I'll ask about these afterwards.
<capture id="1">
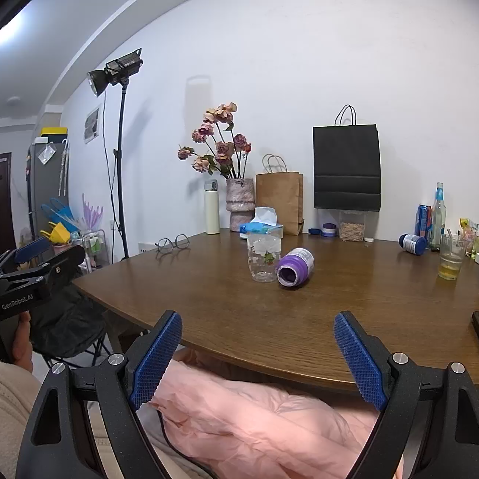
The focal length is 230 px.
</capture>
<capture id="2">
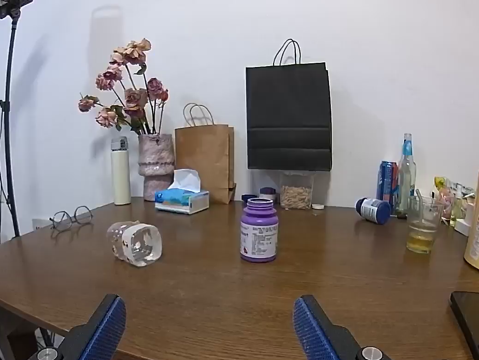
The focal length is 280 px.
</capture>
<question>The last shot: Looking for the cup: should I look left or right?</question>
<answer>Right</answer>
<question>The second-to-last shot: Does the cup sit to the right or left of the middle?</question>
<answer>Right</answer>
